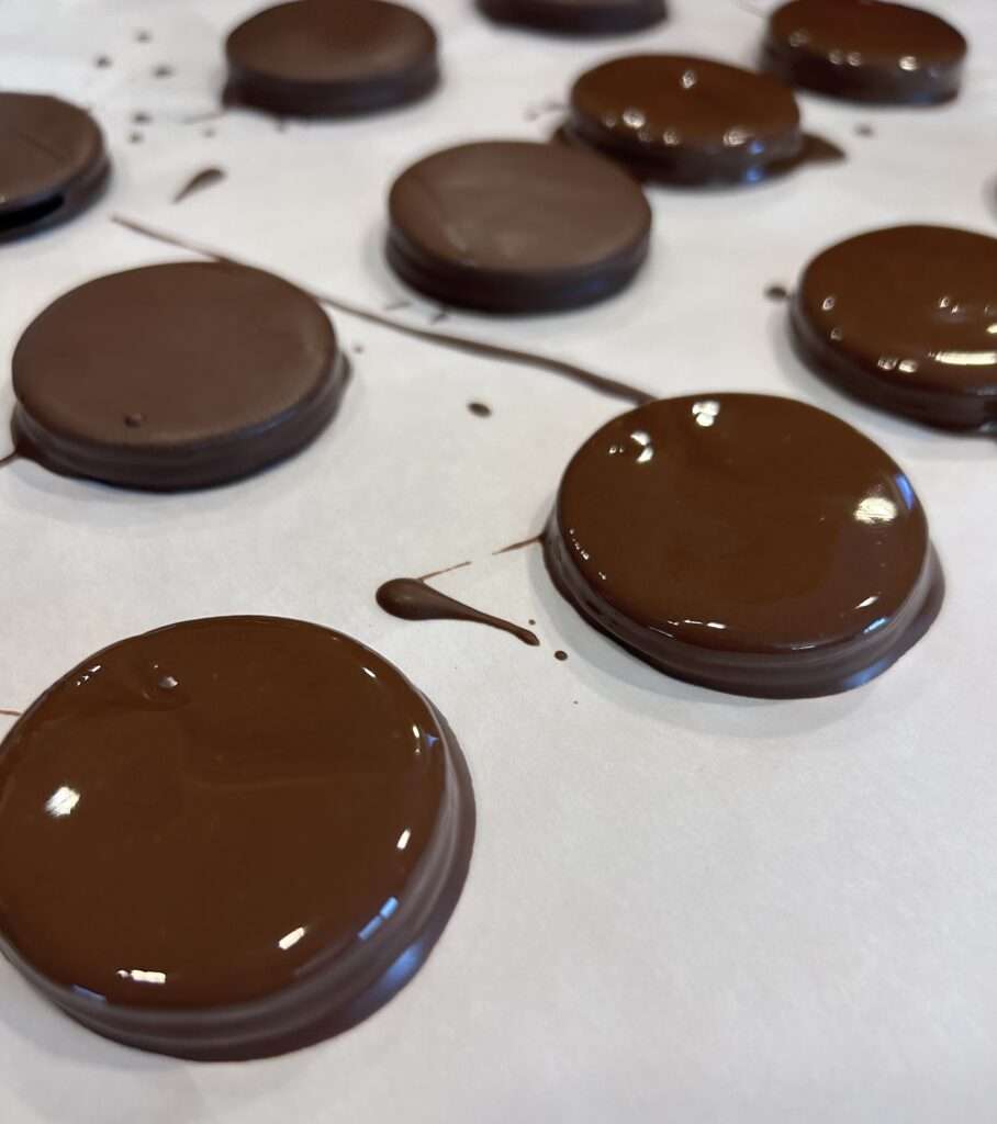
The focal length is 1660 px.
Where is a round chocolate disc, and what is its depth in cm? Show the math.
Position in the image: (747, 547)
Opposite edges: (558, 496), (939, 597)
Span in the image = √((939 − 558)² + (597 − 496)²) = 394 px
Physical span ≈ 5.3 cm
Distance from the camera = focal length × physical span ÷ span in the image = 1660 × 5.3 ÷ 394 = 22.3 cm
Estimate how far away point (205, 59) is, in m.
0.328
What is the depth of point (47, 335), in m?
0.248
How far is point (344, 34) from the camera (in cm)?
32.0
